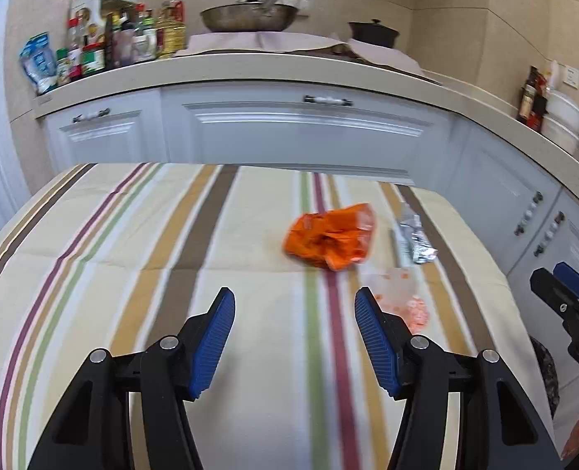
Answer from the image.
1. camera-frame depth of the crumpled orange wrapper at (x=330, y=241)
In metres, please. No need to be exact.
0.22 m
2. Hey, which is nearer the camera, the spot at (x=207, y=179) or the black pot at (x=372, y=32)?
the spot at (x=207, y=179)
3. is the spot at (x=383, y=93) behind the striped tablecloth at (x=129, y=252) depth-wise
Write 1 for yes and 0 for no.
1
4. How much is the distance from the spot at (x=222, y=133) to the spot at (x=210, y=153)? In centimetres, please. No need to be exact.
6 cm
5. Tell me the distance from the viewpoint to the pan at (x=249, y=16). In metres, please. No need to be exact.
0.51 m
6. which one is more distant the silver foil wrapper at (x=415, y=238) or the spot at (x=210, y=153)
the spot at (x=210, y=153)
